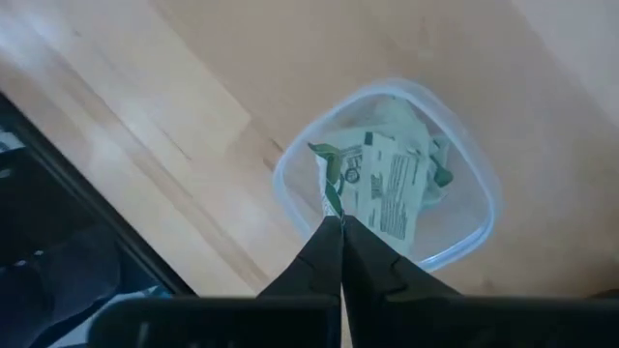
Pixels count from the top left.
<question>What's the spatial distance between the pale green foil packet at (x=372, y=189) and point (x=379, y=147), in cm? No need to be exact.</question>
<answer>2 centimeters</answer>
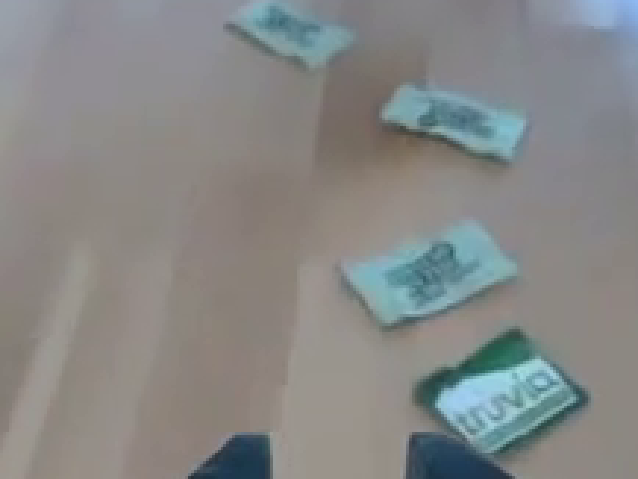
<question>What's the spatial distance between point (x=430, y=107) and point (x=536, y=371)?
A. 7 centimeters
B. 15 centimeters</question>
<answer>B.</answer>
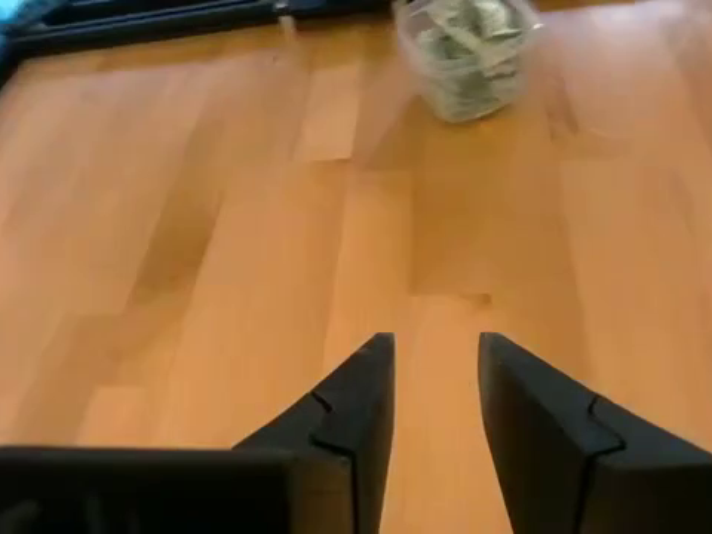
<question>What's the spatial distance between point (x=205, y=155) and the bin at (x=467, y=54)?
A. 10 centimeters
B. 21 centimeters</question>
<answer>B.</answer>
